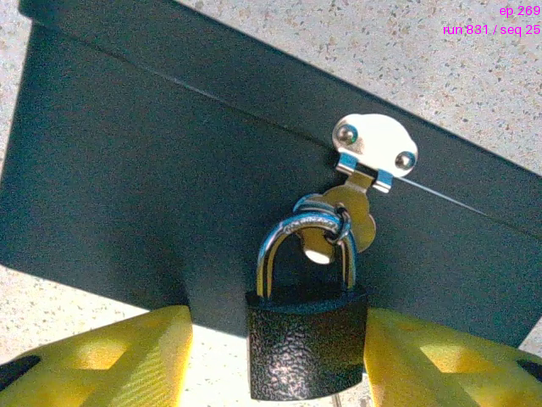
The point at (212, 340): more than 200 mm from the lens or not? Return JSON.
{"estimate": true}
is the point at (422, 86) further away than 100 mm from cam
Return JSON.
{"estimate": true}
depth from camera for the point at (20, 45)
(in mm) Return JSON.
{"estimate_mm": 179}
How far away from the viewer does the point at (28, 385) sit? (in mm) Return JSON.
{"estimate_mm": 56}
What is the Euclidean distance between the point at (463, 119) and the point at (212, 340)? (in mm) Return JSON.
{"estimate_mm": 230}
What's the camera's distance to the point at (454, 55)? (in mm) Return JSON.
{"estimate_mm": 200}
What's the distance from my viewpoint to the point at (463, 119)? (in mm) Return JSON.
{"estimate_mm": 211}
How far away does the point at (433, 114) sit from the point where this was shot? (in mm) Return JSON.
{"estimate_mm": 209}
